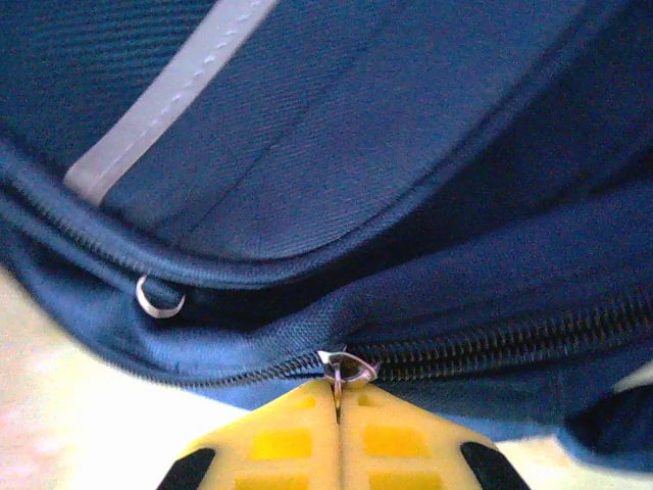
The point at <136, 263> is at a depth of 115 mm.
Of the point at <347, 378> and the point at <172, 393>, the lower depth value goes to the point at <347, 378>.
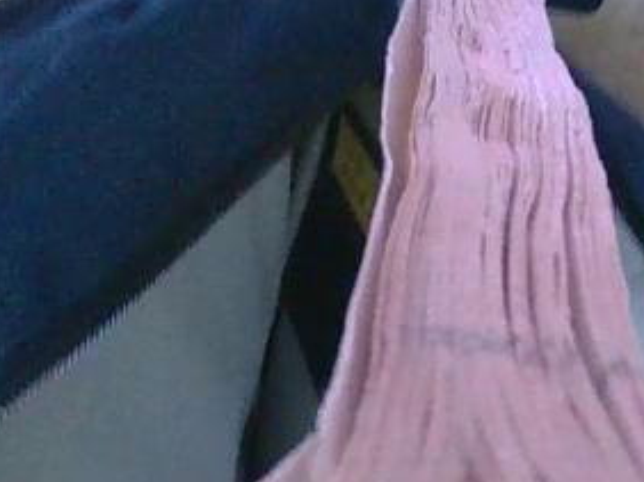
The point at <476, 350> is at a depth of 62 mm.
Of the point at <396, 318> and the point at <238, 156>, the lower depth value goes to the point at <396, 318>.
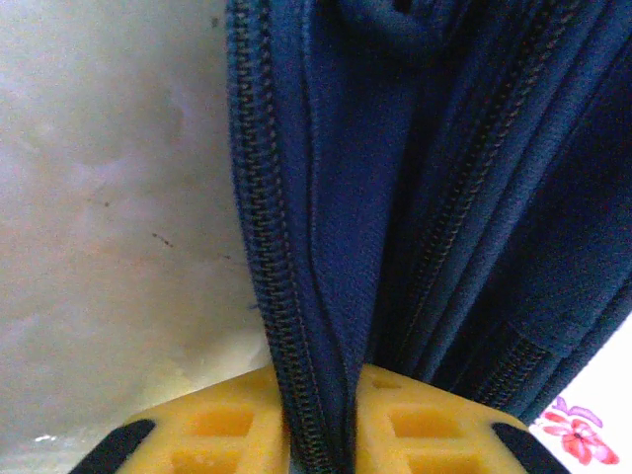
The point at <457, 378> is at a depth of 98 mm.
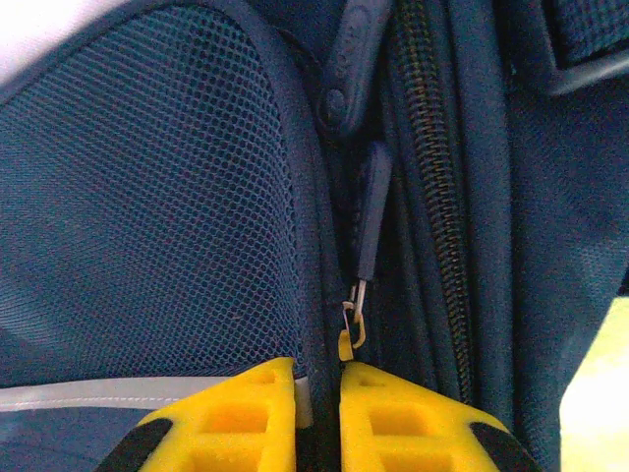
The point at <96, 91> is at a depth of 95 mm.
